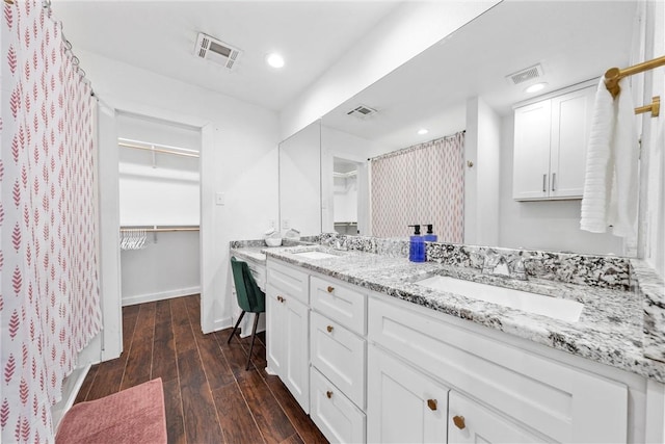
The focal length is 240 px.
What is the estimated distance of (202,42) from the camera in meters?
1.71

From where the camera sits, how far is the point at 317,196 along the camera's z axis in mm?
2359

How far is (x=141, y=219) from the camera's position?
3.11m

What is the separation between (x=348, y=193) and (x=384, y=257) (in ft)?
2.27

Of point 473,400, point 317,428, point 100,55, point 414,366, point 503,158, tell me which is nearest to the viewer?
point 473,400

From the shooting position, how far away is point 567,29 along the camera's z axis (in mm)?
858

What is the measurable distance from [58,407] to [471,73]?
2782 mm

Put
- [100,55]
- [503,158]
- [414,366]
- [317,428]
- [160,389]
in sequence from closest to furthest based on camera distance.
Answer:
[414,366]
[503,158]
[317,428]
[160,389]
[100,55]

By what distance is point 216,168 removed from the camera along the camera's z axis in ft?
7.81

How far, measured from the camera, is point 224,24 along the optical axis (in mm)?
1583

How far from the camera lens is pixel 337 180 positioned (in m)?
2.13

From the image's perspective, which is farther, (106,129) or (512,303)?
(106,129)

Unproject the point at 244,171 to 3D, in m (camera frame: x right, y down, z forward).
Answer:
(-0.95, -0.55, 2.56)

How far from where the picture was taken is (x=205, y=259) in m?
2.33

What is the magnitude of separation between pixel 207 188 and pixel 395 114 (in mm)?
1854

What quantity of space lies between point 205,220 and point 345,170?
4.85ft

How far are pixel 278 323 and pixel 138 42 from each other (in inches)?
89.1

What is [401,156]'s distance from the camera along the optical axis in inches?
61.2

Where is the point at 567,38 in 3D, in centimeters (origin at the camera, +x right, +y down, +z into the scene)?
(85, -66, 86)

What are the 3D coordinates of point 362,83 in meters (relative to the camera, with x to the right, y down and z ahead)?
(0.21, -1.00, 1.71)

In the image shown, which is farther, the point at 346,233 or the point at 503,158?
the point at 346,233

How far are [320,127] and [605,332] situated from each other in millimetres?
2156

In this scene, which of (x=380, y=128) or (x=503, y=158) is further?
(x=380, y=128)
